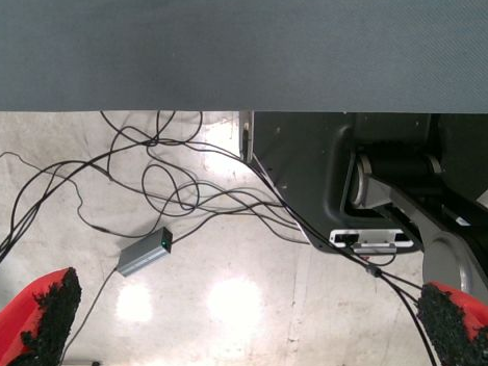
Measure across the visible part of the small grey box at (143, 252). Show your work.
Real size ≈ 22.1 cm
Edges: (117, 267), (172, 236)
Size in pixels = sqrt((172 - 117)^2 + (267 - 236)^2) = 63 px
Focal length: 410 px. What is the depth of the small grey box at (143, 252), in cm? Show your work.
Distance = focal length * real size / size in pixels = 410 * 22.1 / 63 = 143.8 cm
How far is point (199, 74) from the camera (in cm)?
20.8
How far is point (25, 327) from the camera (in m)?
0.074
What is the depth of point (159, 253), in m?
1.364
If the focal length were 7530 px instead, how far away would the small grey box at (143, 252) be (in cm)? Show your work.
Distance = focal length * real size / size in pixels = 7530 * 22.1 / 63 = 2641.5 cm
